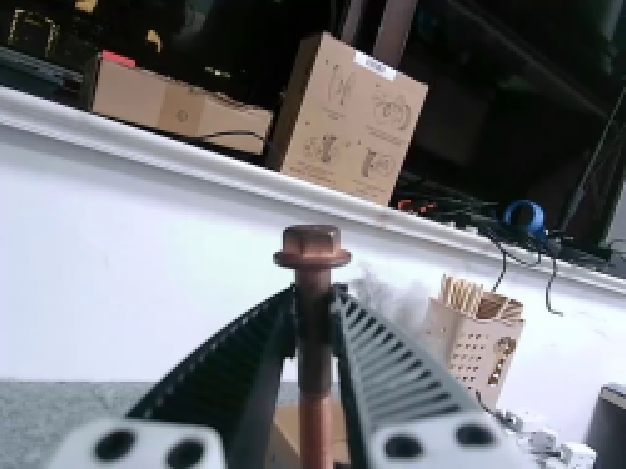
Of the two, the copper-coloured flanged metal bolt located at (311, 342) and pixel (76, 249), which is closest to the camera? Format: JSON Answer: {"answer": "copper-coloured flanged metal bolt located at (311, 342)"}
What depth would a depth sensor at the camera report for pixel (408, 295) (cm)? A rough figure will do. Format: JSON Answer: {"answer_cm": 68}
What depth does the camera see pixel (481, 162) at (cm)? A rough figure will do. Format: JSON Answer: {"answer_cm": 110}
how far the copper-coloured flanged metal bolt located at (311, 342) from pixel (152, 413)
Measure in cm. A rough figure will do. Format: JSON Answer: {"answer_cm": 5}
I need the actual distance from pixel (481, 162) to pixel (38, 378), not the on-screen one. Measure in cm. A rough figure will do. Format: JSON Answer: {"answer_cm": 101}
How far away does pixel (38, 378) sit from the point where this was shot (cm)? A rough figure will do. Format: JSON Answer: {"answer_cm": 42}
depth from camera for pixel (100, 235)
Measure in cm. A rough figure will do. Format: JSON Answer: {"answer_cm": 43}
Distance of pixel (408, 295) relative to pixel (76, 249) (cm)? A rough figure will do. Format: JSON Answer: {"answer_cm": 46}
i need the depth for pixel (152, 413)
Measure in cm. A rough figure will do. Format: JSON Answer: {"answer_cm": 8}
